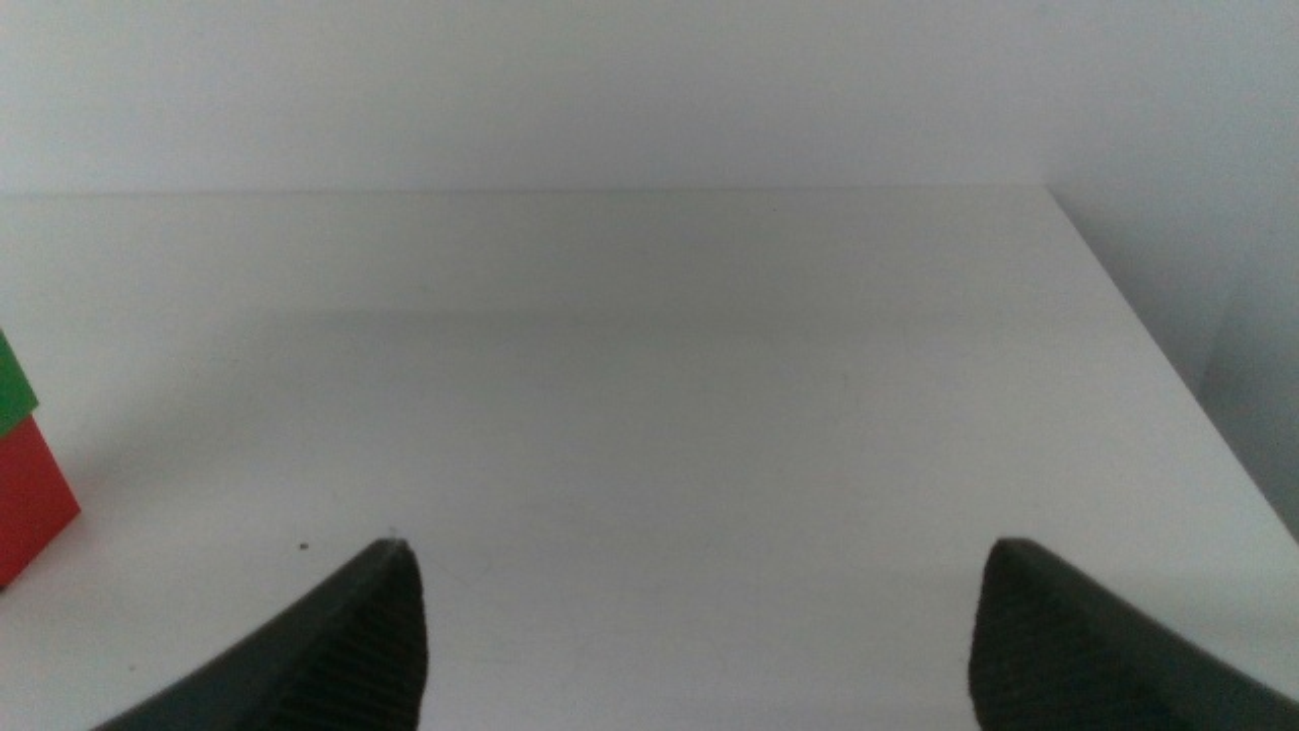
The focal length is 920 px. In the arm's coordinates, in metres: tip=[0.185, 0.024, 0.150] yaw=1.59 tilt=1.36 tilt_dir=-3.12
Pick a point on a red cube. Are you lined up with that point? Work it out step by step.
Red cube: at (37, 504)
Spot straight below the gripper: below the picture
Gap right in the picture: about -0.240 m
Gap up in the picture: about 0.182 m
Picture right, in the arm's axes = (cos(yaw), sin(yaw)) = (cos(1.59), sin(1.59)) = (-0.019, 1.000)
Picture up, in the arm's axes = (-sin(yaw), cos(yaw)) = (-1.000, -0.019)
Move = gap right * picture right + gap up * picture up = -0.240 * (-0.019, 1.000) + 0.182 * (-1.000, -0.019) = (-0.177, -0.243) m
New position = tip + move = (0.185, 0.024) + (-0.177, -0.243) = (0.008, -0.219) m
Distance to move = sqrt((-0.177)^2 + (-0.243)^2) = 0.301 m
Lined up (within 0.02 m)? 0.301 >= 0.02, so no
